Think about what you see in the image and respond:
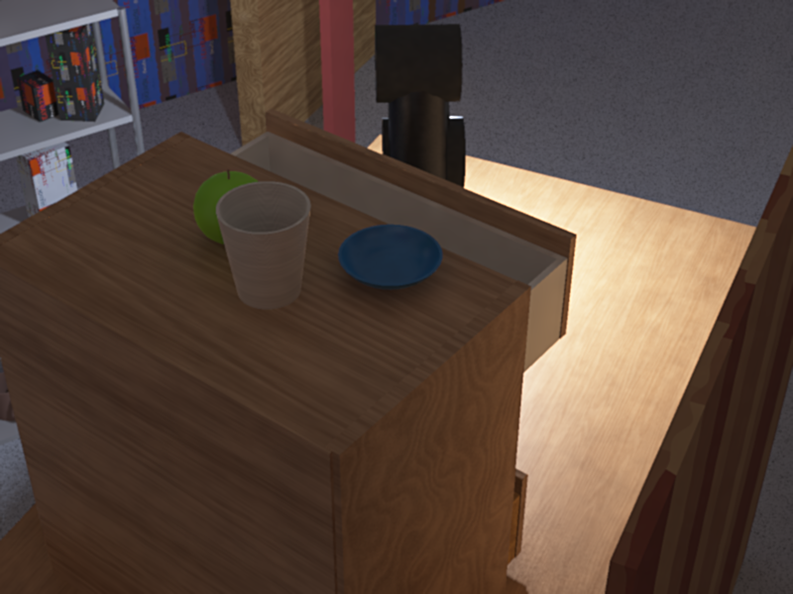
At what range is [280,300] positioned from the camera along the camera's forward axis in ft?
4.036

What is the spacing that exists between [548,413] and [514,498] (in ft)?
1.058

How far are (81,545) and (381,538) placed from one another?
0.467 metres

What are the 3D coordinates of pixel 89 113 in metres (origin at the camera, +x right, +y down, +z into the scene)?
(-0.621, -0.372, 2.621)

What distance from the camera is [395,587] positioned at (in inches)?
50.34

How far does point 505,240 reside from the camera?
4.626 feet

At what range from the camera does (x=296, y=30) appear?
12.584ft

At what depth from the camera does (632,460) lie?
5.779 feet

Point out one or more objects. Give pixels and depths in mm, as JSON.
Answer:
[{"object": "bowl", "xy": [390, 256], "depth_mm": 1296}]

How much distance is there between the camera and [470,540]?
139.2 centimetres

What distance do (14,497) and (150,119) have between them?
161.4cm

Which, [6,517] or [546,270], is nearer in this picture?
[546,270]

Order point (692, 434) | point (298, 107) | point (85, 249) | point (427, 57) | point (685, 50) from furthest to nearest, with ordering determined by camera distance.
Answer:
point (685, 50) → point (298, 107) → point (427, 57) → point (85, 249) → point (692, 434)

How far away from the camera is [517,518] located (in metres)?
1.560

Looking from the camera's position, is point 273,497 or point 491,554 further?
point 491,554

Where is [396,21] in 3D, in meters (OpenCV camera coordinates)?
(-0.002, -0.963, 4.517)

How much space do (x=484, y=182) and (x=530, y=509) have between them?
30.88 inches

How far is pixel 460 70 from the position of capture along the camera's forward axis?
168.9 centimetres
